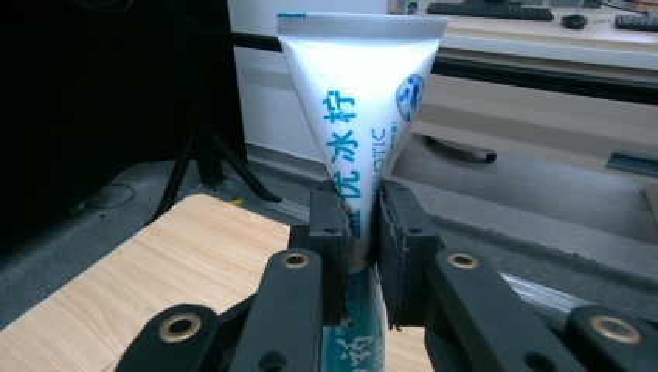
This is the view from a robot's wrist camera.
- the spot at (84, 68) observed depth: 1.19 m
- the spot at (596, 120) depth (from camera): 1.07 m
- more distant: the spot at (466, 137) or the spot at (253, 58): the spot at (253, 58)
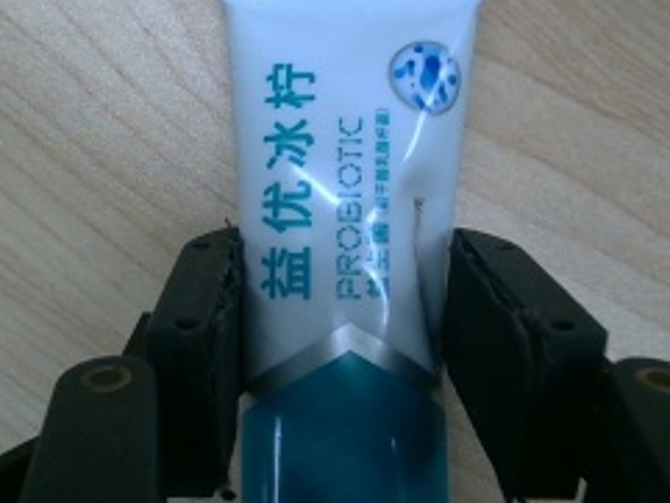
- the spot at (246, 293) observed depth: 0.09 m
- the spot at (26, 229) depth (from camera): 0.11 m
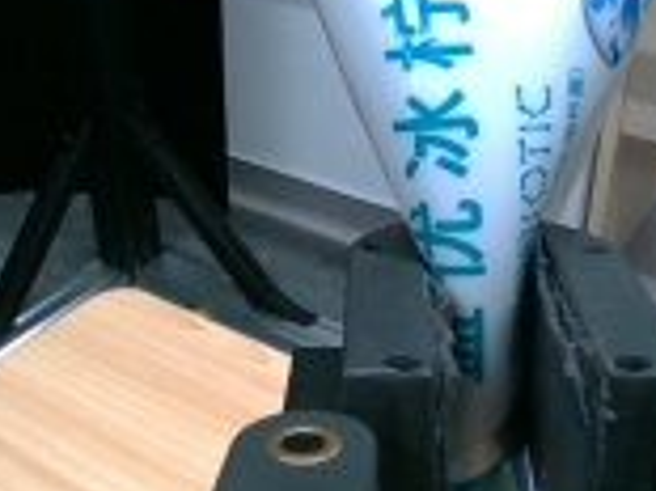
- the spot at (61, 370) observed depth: 0.53 m
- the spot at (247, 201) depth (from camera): 1.81 m
